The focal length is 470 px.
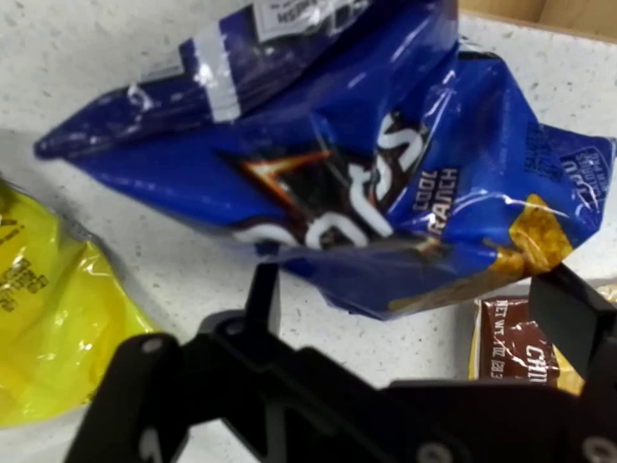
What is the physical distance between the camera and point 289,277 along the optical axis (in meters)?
0.211

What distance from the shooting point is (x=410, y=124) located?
113 millimetres

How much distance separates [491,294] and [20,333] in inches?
7.62

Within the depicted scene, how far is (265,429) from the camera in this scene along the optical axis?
10.2cm

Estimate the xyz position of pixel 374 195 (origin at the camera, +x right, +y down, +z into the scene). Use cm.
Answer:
(1.6, -0.8, 11.2)

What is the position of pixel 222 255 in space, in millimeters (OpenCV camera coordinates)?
(-37, 10, 204)

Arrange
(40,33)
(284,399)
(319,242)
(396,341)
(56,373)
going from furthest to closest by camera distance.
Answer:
1. (396,341)
2. (56,373)
3. (40,33)
4. (319,242)
5. (284,399)

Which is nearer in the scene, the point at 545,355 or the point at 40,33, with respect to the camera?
the point at 40,33

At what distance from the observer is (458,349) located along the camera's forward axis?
23.7cm

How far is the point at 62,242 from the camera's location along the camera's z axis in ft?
0.581

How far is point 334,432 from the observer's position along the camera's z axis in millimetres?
80

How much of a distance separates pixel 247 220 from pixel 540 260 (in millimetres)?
76

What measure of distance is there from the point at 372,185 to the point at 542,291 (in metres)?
0.079

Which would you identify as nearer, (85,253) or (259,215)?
(259,215)

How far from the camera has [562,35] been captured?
0.163 m

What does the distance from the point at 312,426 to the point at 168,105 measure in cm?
7.2

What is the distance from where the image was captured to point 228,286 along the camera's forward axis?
0.213m

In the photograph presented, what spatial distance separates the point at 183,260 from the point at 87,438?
125 millimetres

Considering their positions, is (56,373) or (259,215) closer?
(259,215)

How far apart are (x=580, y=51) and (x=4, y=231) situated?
21.0 centimetres

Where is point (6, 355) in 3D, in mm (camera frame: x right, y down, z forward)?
(-109, 45, 173)

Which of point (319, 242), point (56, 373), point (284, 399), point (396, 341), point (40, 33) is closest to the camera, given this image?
point (284, 399)

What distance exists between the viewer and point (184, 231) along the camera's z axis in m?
0.197
